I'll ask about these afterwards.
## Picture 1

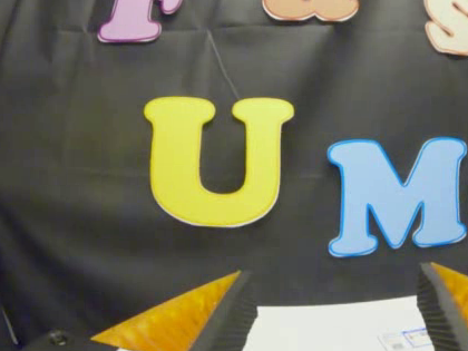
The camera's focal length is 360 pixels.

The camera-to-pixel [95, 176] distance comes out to 807 mm.
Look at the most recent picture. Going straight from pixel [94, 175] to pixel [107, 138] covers 106 mm.
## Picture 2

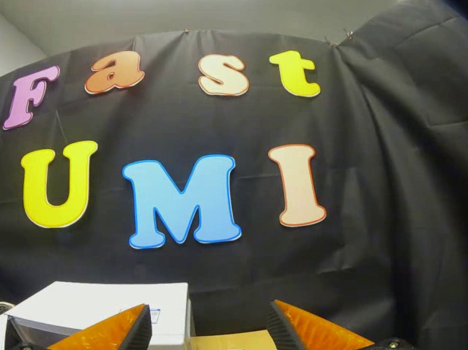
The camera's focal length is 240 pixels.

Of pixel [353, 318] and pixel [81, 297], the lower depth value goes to pixel [81, 297].
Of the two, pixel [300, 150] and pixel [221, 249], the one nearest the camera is pixel [221, 249].
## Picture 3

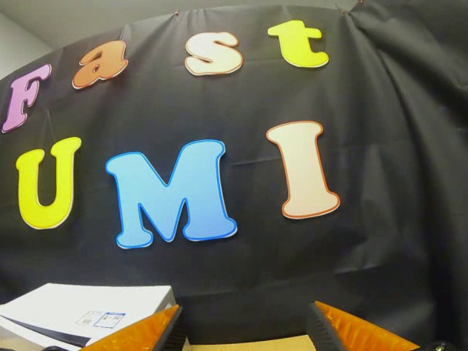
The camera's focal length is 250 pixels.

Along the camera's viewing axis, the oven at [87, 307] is 370 mm out.
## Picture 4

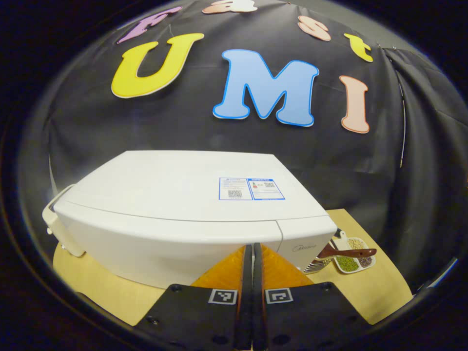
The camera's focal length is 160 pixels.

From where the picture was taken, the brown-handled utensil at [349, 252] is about 218 mm away.
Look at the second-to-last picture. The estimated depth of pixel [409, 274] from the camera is 539 mm.
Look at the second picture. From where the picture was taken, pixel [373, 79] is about 775 mm away.
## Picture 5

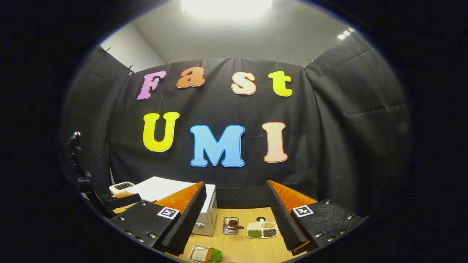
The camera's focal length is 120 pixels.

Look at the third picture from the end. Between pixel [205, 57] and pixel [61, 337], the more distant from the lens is pixel [205, 57].
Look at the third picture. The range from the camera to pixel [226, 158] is 671 mm.
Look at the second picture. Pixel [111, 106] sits 682 mm from the camera.
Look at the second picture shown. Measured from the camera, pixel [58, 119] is 632 mm away.
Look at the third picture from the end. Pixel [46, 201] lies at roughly 610 mm from the camera.
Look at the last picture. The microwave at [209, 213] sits 354 mm from the camera.
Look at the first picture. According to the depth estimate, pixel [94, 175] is 808 mm from the camera.
